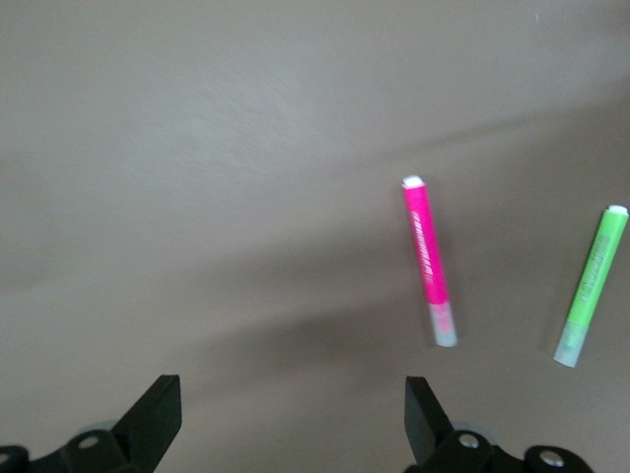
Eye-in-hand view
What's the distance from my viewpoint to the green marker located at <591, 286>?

11.6 inches

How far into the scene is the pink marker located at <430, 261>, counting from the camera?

11.2 inches

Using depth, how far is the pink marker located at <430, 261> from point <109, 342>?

9.7 inches

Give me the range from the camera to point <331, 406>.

11.9 inches

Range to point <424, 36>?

10.6 inches

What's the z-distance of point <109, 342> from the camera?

11.1 inches

